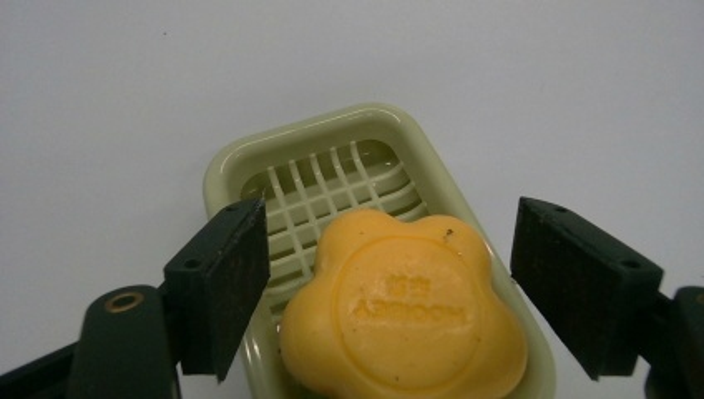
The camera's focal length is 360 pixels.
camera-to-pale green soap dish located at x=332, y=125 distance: 0.140 metres.
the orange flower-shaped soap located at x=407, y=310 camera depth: 0.088 metres.
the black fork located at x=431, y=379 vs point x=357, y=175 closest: Not in view.
